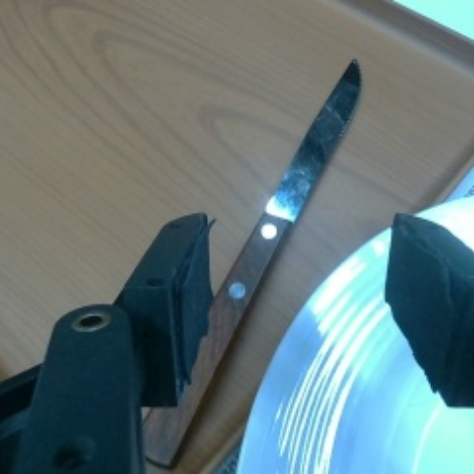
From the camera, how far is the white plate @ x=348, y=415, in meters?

0.125 m.

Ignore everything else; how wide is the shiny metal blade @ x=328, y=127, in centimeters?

I'd estimate 1.5 cm.

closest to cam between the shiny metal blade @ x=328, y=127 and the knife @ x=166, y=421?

Should be the knife.

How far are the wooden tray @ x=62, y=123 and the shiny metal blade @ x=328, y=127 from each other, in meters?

Just about 0.130 m.

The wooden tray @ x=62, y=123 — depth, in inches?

It's 8.3 in away.

